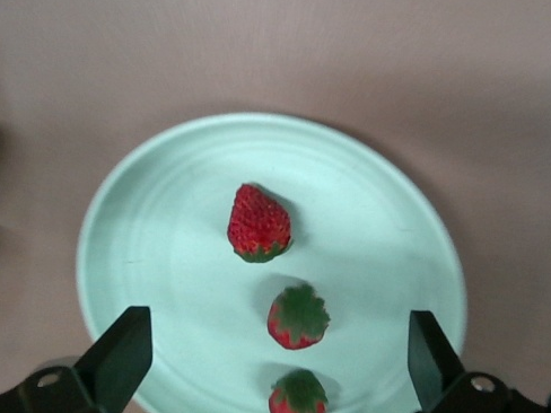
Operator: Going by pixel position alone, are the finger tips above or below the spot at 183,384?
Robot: above
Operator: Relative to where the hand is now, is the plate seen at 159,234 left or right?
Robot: left
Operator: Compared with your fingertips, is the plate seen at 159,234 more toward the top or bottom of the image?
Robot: top
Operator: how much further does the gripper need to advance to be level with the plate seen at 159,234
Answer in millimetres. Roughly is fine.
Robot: 82mm
